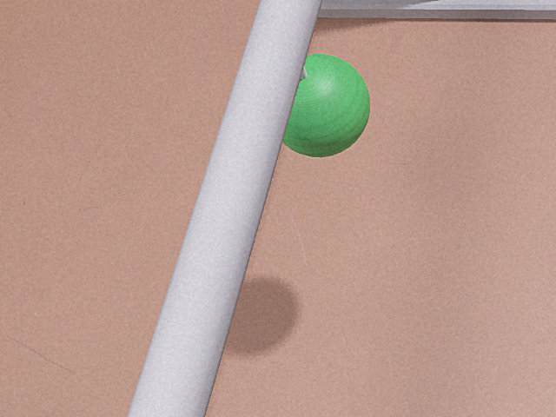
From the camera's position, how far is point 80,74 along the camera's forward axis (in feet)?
1.992

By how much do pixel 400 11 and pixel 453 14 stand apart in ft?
0.105

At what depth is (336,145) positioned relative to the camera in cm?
34.6

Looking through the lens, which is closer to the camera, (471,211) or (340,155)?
(471,211)

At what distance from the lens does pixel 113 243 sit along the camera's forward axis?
1.745 feet

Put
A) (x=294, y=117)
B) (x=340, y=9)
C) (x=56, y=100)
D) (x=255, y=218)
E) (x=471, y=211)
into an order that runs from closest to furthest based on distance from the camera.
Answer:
(x=255, y=218) → (x=294, y=117) → (x=471, y=211) → (x=340, y=9) → (x=56, y=100)

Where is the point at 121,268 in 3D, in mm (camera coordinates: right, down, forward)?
(-89, 34, 522)

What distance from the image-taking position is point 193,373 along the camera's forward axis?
0.253m

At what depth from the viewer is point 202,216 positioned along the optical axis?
274 mm

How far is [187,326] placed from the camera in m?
0.257

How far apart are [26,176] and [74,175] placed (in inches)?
1.33

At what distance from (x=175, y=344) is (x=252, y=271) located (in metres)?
0.242

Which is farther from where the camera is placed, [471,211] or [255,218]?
[471,211]

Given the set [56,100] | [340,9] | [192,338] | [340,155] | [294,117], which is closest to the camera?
[192,338]

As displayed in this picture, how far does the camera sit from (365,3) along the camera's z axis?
21.81 inches

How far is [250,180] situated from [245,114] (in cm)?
2.3

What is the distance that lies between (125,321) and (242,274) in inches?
9.65

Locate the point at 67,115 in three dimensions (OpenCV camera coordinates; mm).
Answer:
(-135, -59, 592)

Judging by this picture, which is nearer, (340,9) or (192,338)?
(192,338)

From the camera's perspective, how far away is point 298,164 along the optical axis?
1.718 ft

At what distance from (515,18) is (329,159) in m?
0.135

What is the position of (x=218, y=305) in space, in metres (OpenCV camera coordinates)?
(-0.017, 0.028, 0.263)

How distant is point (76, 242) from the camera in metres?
0.539
